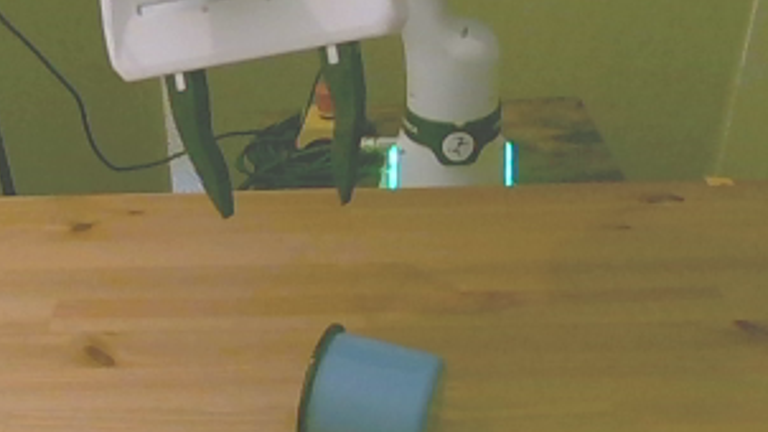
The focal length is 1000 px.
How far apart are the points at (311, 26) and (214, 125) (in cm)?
10.8
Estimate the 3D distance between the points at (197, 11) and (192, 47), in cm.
2.3
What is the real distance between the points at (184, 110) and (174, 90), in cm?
1.5
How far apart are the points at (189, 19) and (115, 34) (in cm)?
5.6
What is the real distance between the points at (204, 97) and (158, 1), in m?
0.068
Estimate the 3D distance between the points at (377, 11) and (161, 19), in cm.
14.6
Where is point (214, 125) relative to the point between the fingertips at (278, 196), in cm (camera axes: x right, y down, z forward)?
-4.3, -4.9, 0.9
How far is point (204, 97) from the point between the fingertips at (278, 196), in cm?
8.2
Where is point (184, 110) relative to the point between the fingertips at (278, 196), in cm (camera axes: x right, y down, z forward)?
-6.2, -5.7, -0.3
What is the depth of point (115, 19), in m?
0.648
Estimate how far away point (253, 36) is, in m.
0.616
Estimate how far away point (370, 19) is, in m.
0.585
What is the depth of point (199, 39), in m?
0.631
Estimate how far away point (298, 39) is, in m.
0.606
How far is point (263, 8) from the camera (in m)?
0.609
